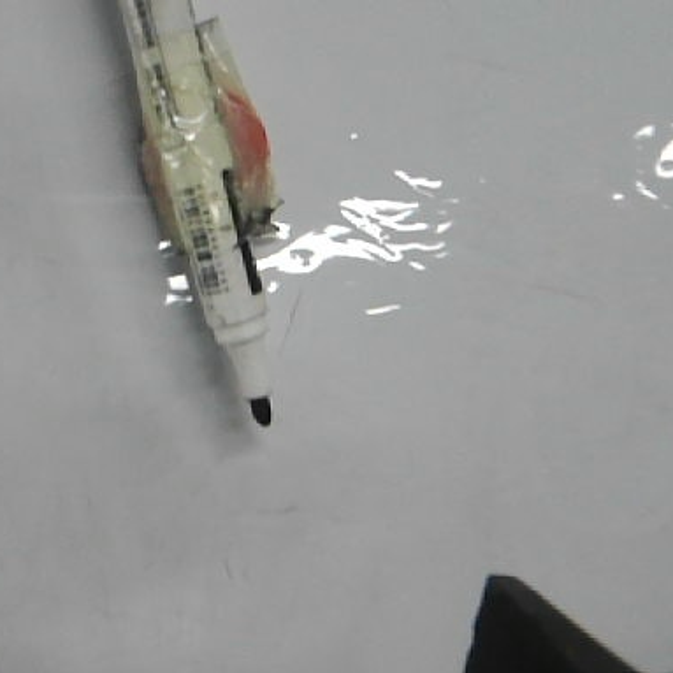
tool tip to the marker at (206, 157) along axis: 3.8 in
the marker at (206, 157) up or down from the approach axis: up
